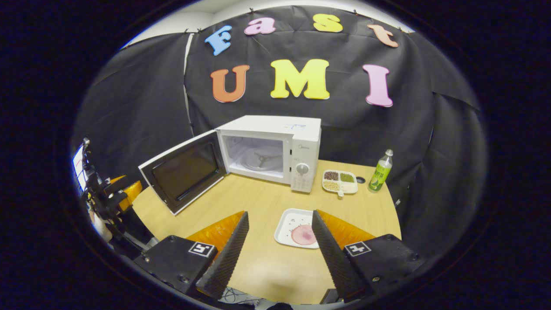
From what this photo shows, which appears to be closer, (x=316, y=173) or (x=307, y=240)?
(x=307, y=240)

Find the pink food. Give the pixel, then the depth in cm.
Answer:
[303,234], 34.9 cm

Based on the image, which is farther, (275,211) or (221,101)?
(221,101)

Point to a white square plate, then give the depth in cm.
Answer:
(286, 225), 38.8 cm

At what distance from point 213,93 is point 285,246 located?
1.098 m

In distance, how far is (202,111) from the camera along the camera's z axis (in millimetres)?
943

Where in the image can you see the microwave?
(274, 149)

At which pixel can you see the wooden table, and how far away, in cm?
(257,203), 49.0 cm

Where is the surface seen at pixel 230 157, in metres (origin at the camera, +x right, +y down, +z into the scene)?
(-0.217, 0.015, 0.648)

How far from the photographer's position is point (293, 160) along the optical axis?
1.506ft

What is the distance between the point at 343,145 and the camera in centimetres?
78.6

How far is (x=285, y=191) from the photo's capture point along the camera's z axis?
21.42 inches

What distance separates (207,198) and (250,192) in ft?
0.623

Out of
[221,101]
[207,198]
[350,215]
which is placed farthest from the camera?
[221,101]

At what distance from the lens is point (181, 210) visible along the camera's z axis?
1.416 ft

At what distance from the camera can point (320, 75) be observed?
2.147 ft

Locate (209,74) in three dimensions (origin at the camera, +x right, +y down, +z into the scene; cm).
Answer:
(-48.8, -68.6, 78.7)

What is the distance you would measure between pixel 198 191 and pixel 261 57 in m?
0.918

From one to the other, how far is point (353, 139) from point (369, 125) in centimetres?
14.2

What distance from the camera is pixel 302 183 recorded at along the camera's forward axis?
0.498m

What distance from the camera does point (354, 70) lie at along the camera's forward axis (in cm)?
55.4

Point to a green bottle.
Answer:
(380, 170)
